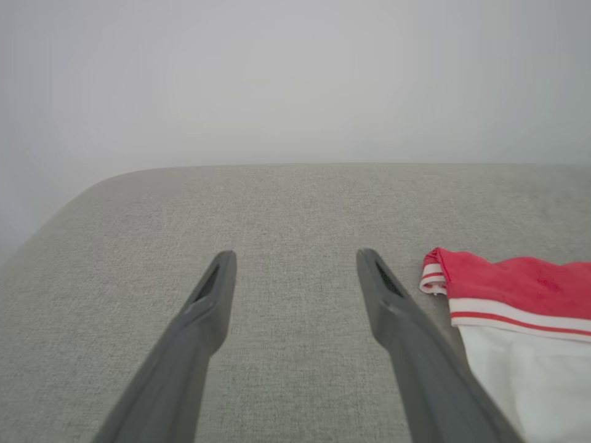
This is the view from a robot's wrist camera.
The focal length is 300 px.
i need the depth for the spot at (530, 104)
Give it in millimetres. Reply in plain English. The z-distance from the camera to the spot at (530, 104) is 550 mm.
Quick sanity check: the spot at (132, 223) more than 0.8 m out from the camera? No.
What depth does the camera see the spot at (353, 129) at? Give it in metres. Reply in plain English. From the viewpoint of this photo, the spot at (353, 129) is 0.575 m away.
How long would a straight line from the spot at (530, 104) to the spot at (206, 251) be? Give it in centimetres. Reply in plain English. Taking depth into account, the spot at (530, 104) and the spot at (206, 251) are 63.7 cm apart.
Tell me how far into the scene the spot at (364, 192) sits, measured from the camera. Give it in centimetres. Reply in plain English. The camera sees the spot at (364, 192) at a depth of 34.5 cm.
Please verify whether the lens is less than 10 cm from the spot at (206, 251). No.
